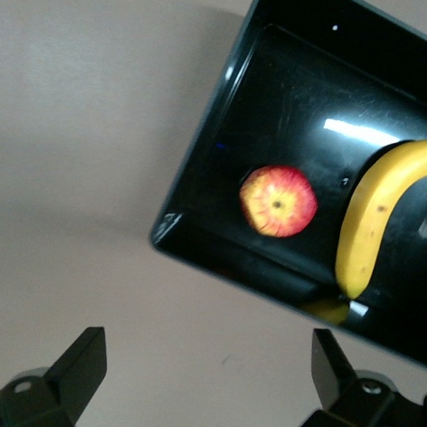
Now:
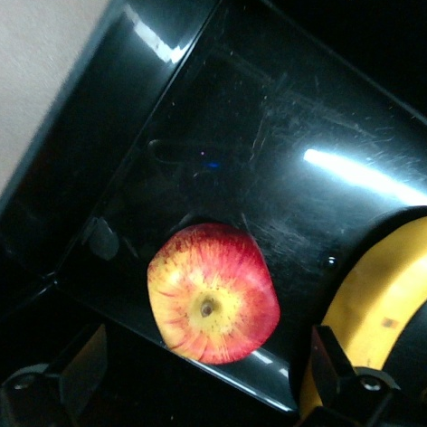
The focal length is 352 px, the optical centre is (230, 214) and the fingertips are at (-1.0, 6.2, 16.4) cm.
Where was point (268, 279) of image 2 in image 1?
[308, 185]
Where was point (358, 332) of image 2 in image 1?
[363, 216]
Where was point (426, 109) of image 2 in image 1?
[391, 80]
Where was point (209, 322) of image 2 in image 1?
[279, 211]
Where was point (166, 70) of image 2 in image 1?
[234, 82]
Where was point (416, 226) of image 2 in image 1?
[393, 152]
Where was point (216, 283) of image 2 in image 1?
[281, 190]
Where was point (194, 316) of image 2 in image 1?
[271, 208]
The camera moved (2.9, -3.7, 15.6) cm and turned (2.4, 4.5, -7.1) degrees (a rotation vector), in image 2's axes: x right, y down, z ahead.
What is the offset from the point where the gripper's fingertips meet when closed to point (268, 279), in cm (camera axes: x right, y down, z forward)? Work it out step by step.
Same point in image 1: (308, 185)
Lens distortion: small
Corrected for the turn = (308, 185) rotated by (-2.4, -4.5, 7.1) degrees = (281, 208)
Disparity in y = 208 - 279 = -71 px
Pixels from centre = 208 - 214 = -6 px
Depth = (focal length * move down - pixels from centre * move ahead) / disparity = (352 * (-3.7) - (-6) * 15.6) / (-71) = (-1302.4 - (-93.6)) / (-71) = -1208.8 / (-71) = 17.0 cm
Right of the camera = (x - centre x) * depth / focal length = (268 - 230) * 17.0 / 352 = 1.8 cm
Down from the camera = (y - centre y) * depth / focal length = (279 - 214) * 17.0 / 352 = 3.1 cm
From the fingertips = (right, down, depth) - fingertips = (1.8, 3.1, 17.0) - (-1.0, 6.2, 16.4) = (2.8, -3.1, 0.6) cm
Between the fingers? no
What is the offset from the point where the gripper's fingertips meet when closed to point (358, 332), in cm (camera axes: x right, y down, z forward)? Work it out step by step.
Same point in image 1: (363, 216)
Lens distortion: small
Corrected for the turn = (363, 216) rotated by (-2.4, -4.5, 7.1) degrees = (330, 245)
Disparity in y = 245 - 332 = -87 px
Pixels from centre = 245 - 214 = 31 px
Depth = (focal length * move down - pixels from centre * move ahead) / disparity = (352 * (-3.7) - 31 * 15.6) / (-87) = (-1302.4 - 483.6) / (-87) = -1786 / (-87) = 20.5 cm
Right of the camera = (x - centre x) * depth / focal length = (358 - 230) * 20.5 / 352 = 7.5 cm
Down from the camera = (y - centre y) * depth / focal length = (332 - 214) * 20.5 / 352 = 6.9 cm
From the fingertips = (right, down, depth) - fingertips = (7.5, 6.9, 20.5) - (-1.0, 6.2, 16.4) = (8.5, 0.7, 4.1) cm
Between the fingers? no
